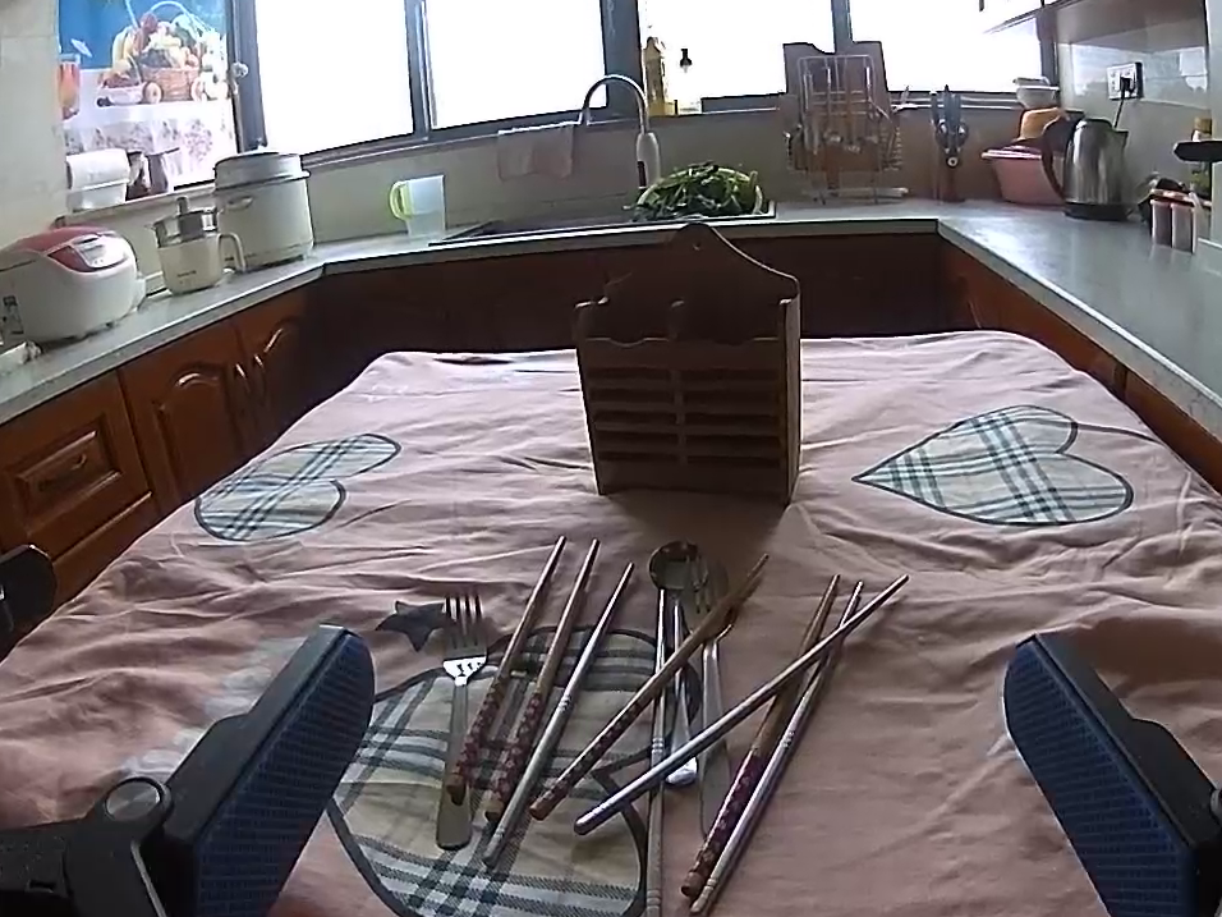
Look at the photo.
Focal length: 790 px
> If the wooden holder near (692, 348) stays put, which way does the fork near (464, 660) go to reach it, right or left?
Right
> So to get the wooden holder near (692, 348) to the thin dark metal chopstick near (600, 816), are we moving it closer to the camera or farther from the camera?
Closer
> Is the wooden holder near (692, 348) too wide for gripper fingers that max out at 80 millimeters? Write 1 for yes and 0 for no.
1
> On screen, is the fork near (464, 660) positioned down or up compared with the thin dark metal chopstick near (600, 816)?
Up
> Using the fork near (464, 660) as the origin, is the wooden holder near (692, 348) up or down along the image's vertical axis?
Up
